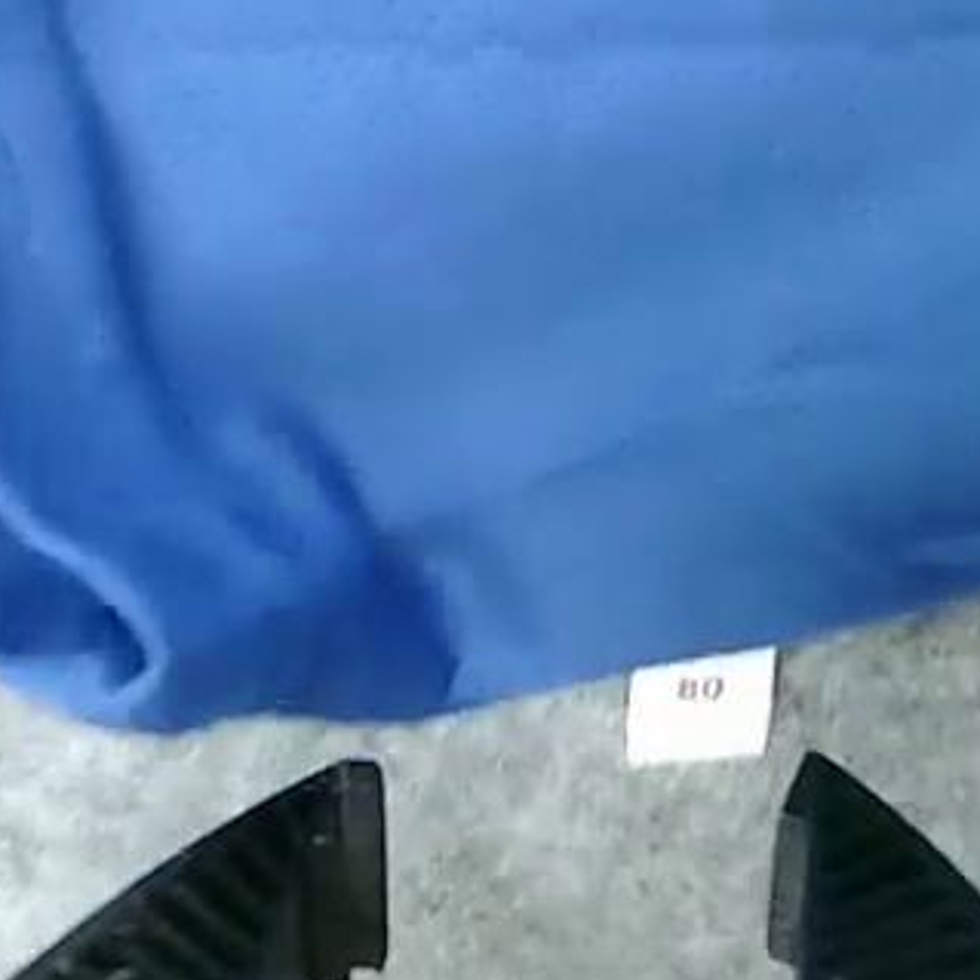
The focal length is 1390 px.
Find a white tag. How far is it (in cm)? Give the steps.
Position in the image: (698, 705)
Edges: (627, 716), (771, 701)
Size in pixels = √((771 − 627)² + (716 − 701)²) = 145 px
Actual size ≈ 1.5 cm
Depth = focal length × actual size ÷ size in pixels = 1390 × 1.5 ÷ 145 = 14.4 cm
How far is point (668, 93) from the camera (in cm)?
11.8
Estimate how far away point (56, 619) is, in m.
0.134
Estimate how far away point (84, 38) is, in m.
0.115
